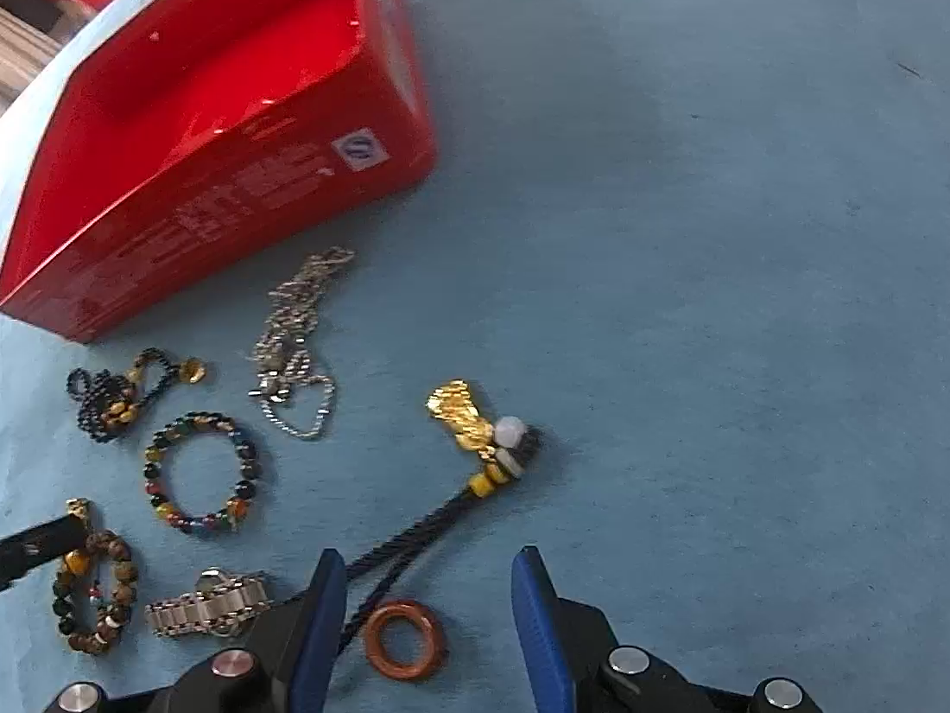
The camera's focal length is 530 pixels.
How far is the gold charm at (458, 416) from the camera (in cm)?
17.9
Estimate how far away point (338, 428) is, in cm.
19.6
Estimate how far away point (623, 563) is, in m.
0.151
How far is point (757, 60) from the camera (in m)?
0.156
